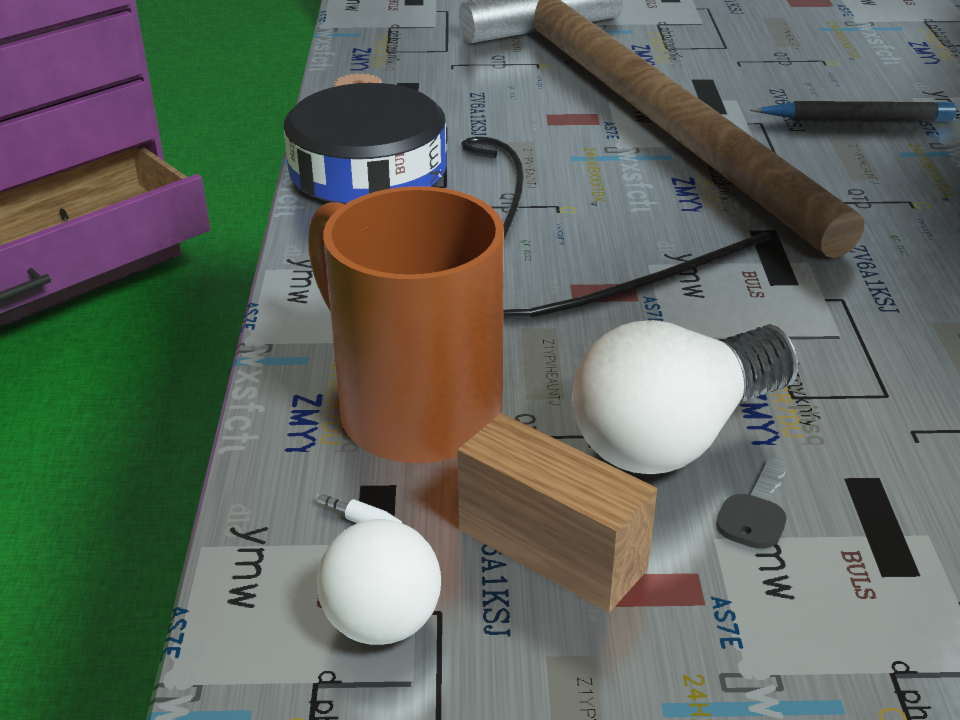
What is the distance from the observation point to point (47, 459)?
1.42 metres

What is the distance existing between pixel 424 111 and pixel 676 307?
0.593 ft

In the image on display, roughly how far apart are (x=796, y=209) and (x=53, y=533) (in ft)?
3.28

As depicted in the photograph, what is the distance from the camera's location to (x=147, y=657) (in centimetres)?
118.2

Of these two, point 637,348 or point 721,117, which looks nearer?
point 637,348

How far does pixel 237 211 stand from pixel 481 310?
151.6 cm

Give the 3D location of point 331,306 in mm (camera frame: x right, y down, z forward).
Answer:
(-55, -20, 446)

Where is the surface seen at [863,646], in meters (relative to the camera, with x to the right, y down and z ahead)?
(0.125, 0.093, 0.390)

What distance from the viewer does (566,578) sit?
1.337 feet

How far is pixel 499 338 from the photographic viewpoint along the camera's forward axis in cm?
45.5

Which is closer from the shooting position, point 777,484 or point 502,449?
point 502,449

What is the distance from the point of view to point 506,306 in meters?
0.55

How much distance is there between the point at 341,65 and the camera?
0.77 metres

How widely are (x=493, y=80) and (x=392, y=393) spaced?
1.178 ft

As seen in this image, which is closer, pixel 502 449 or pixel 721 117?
pixel 502 449

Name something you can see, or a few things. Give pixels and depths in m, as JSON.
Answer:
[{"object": "plug", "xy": [355, 509], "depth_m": 0.432}, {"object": "ball", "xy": [378, 581], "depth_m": 0.367}]

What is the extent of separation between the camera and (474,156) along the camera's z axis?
66.6 centimetres

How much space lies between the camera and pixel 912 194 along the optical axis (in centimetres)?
62.9
